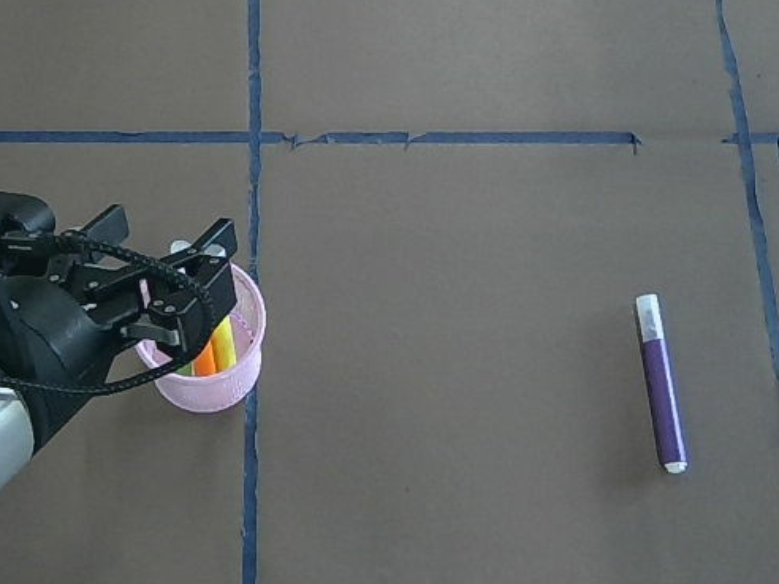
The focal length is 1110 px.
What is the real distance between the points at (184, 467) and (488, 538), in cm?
22.3
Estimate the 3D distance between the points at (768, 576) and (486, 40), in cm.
47.0
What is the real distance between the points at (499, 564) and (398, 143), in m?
0.337
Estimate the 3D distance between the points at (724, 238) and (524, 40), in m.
0.230
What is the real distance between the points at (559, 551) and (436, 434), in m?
0.119
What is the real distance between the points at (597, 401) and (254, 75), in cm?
37.9
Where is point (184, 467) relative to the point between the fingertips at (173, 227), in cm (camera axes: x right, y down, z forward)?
-0.6, 16.9, 14.3
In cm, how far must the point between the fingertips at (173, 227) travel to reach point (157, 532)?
24.9
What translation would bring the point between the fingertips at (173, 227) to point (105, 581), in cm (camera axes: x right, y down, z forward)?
-5.9, 24.4, 11.5
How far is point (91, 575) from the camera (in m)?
0.776
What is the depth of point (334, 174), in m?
0.890
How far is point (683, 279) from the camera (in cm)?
85.9
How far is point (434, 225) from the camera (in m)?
0.873
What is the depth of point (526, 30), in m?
0.938
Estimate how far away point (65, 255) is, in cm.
60.7
